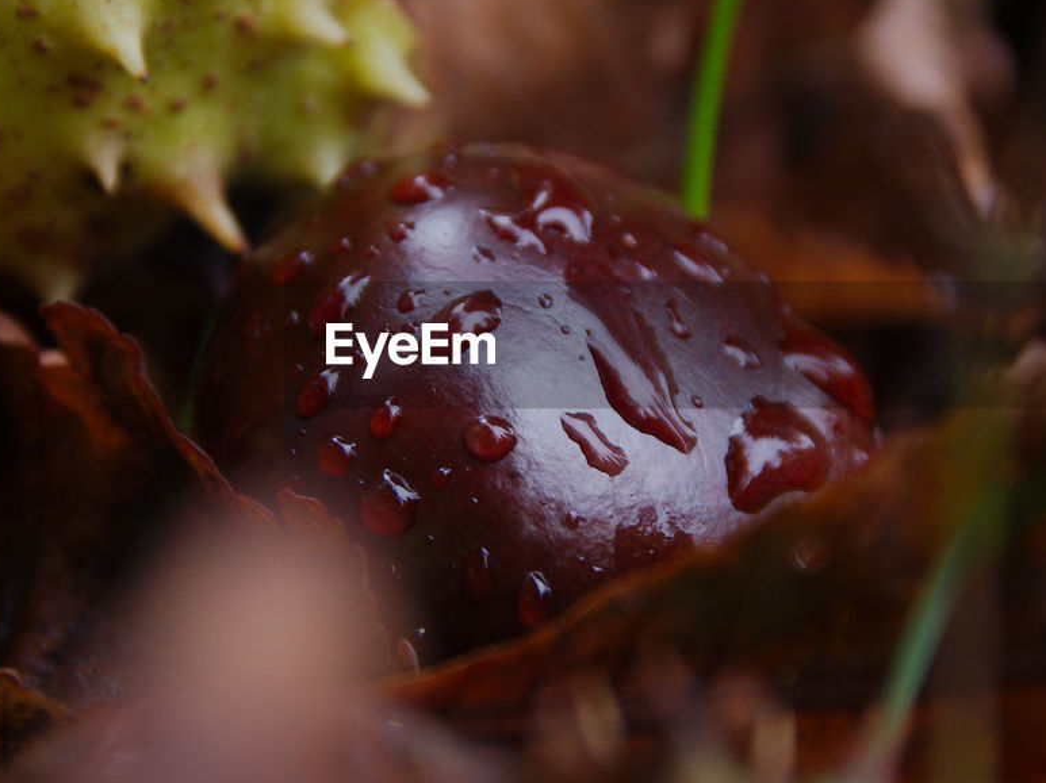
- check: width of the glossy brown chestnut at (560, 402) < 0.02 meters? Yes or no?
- No
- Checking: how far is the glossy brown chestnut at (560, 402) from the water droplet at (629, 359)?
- 0.004 meters
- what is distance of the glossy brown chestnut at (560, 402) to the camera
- 0.092 meters
